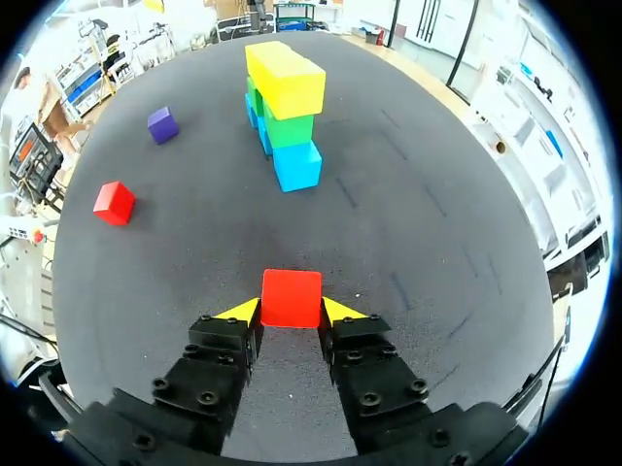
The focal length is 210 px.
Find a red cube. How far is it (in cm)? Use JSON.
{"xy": [290, 291], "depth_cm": 9.9}
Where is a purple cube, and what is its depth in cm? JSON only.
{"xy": [160, 121], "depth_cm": 16.9}
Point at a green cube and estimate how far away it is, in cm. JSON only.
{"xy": [293, 131], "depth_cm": 12.9}
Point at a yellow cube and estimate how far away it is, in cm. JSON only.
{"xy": [290, 82], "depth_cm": 9.0}
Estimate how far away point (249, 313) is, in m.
0.08
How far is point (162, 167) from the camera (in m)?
0.17
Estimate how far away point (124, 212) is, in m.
0.14
